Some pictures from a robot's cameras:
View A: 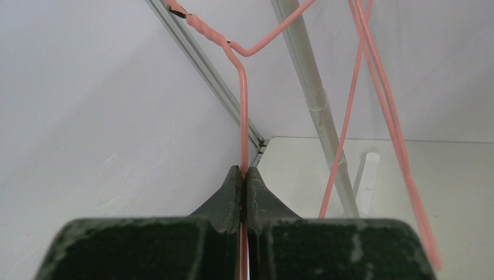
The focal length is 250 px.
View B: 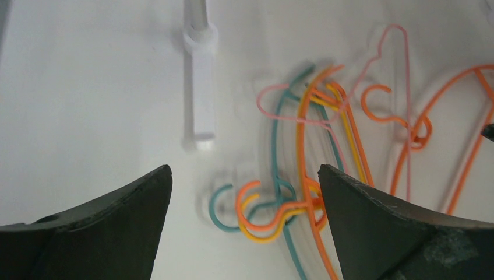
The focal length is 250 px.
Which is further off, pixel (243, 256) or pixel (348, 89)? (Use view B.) Between pixel (243, 256) and pixel (348, 89), the more distant from the lens is pixel (348, 89).
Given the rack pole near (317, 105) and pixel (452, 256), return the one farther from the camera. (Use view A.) Comparing the rack pole near (317, 105) with pixel (452, 256), the object at greater depth is pixel (452, 256).
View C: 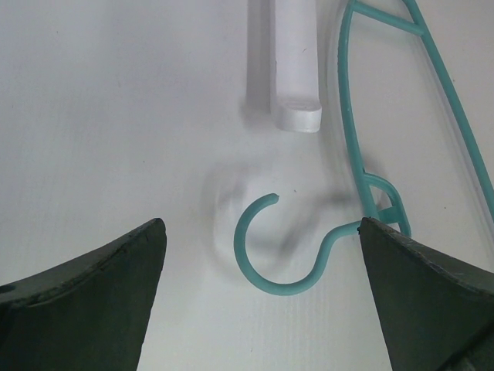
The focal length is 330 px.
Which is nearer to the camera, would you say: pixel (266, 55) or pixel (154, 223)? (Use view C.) Out of pixel (266, 55) and pixel (154, 223), closest to the camera is pixel (154, 223).
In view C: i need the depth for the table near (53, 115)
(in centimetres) The range from the camera to the table near (53, 115) is 21.8 cm.
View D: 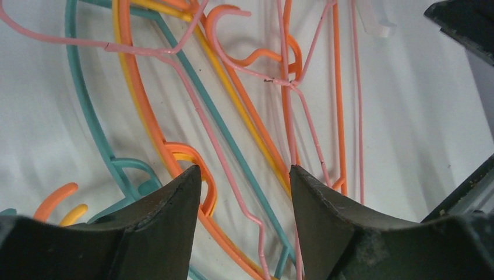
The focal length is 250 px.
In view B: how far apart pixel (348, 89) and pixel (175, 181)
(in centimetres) A string stretched from pixel (348, 89) to pixel (175, 181) would measure 30.0 cm.
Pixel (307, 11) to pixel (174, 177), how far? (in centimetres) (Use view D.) Going straight from pixel (307, 11) to pixel (174, 177) covers 26.1 cm.
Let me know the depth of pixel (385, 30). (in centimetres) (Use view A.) The range from the camera to pixel (385, 30) is 42.1 cm.
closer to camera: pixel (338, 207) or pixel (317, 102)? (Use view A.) Between pixel (338, 207) and pixel (317, 102), the one that comes first in depth is pixel (317, 102).
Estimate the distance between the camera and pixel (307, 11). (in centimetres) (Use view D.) Looking through the camera, pixel (307, 11) is about 31.2 cm away.
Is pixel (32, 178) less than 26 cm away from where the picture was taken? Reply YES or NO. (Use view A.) NO
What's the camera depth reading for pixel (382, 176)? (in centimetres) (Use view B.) The distance from the camera to pixel (382, 176) is 35.5 cm.
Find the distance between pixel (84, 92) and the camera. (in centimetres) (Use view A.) Along the camera's viewing axis, pixel (84, 92) is 47.4 cm out.
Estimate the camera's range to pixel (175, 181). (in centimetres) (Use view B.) The photo places pixel (175, 181) at a depth of 35.0 cm.
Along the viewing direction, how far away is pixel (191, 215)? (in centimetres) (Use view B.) Pixel (191, 215) has a depth from the camera of 33.6 cm.
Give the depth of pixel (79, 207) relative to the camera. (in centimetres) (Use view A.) From where the picture was taken, pixel (79, 207) is about 47.5 cm away.
